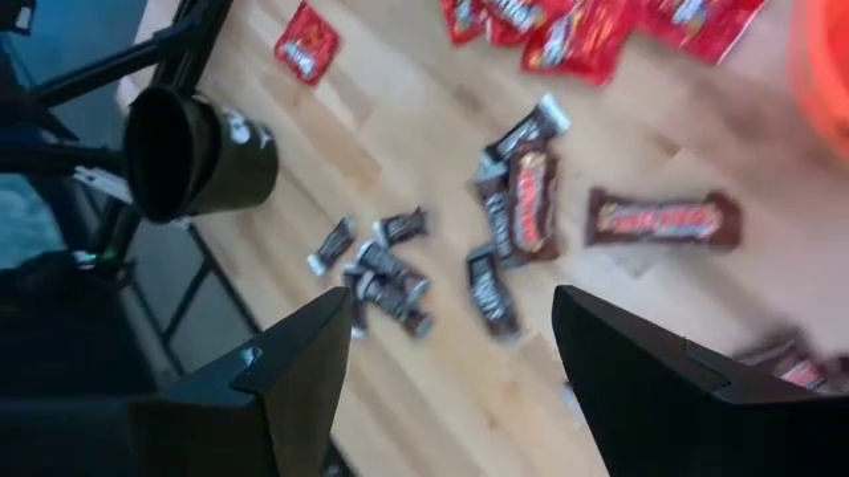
(1) If the gripper moved sideways into the dark brown-red candy bar located at x=626, y=220, which side of the gripper, right or left, would lead into the contact, as the camera sees it?
Solution: Right
(2) Would you be wrong to say the dark brown-red candy bar located at x=626, y=220 is in neither the centre nor the left of the picture?
Solution: No
